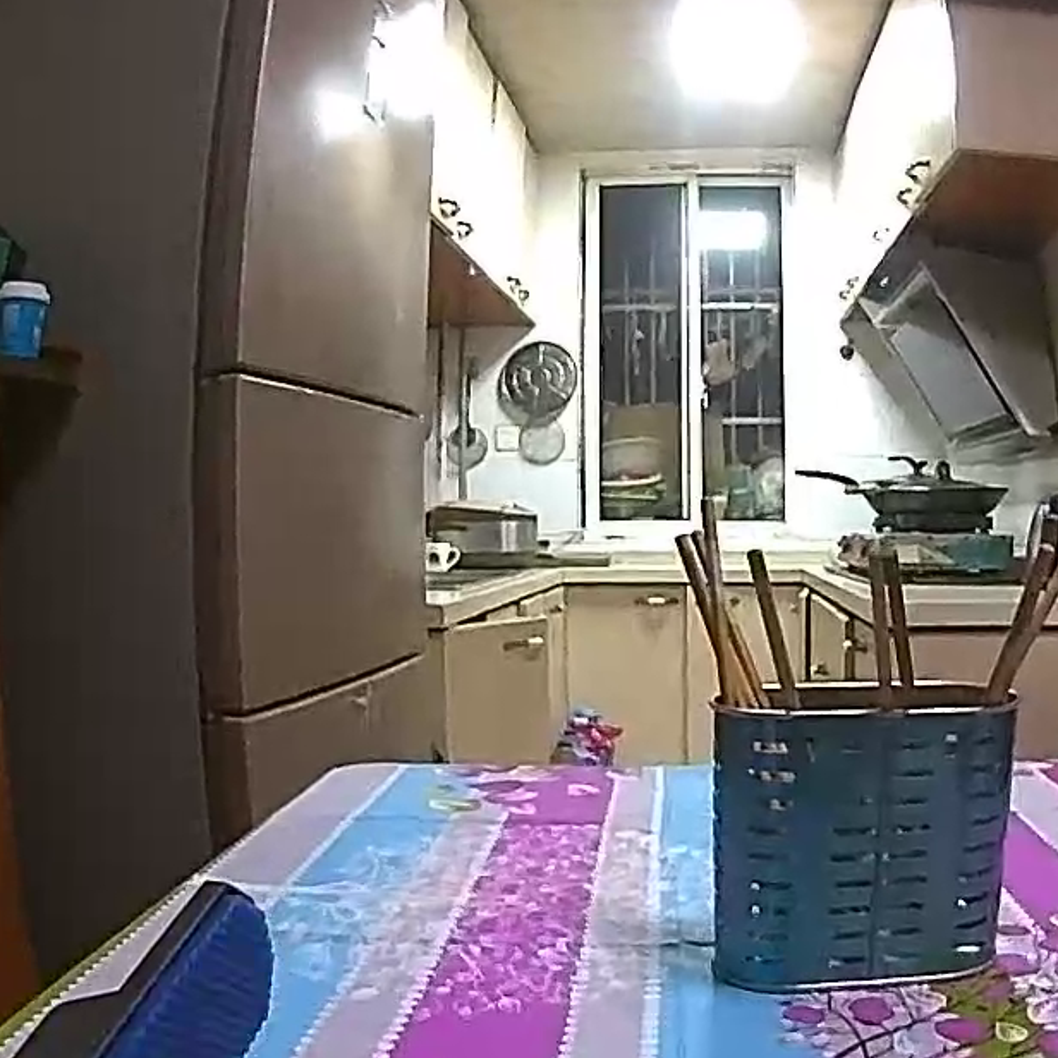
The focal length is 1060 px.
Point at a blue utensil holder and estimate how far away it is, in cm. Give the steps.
Position in the image: (861, 820)
Opposite edges: (714, 836), (1003, 838)
Apparent span = √((1003 − 714)² + (838 − 836)²) = 289 px
True span ≈ 14.1 cm
Depth = focal length × true span / apparent span = 1060 × 14.1 / 289 = 51.7 cm
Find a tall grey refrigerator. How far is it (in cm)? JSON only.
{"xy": [155, 98], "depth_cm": 98.3}
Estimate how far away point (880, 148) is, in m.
2.691
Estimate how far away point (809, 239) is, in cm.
387.3
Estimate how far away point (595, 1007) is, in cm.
47.0
